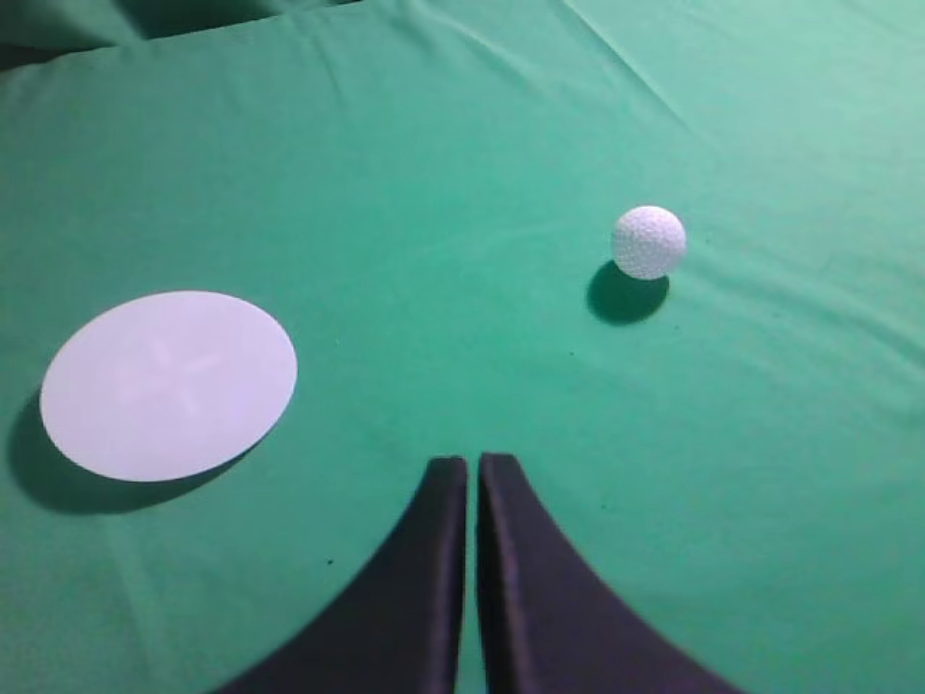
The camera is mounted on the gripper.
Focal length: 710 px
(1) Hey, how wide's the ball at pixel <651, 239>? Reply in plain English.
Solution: Around 3.7 centimeters, I'd say.
